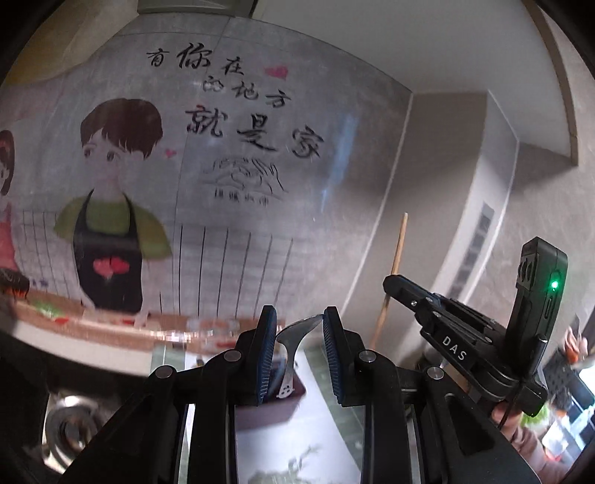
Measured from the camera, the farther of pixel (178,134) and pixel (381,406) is pixel (178,134).
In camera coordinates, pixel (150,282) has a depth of 0.37 m.
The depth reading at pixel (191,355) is 0.45 m.
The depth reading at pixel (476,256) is 0.36 m.
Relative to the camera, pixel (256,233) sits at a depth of 0.40 m.
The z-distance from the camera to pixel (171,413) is 0.05 m.
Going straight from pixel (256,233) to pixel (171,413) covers 0.37 m.
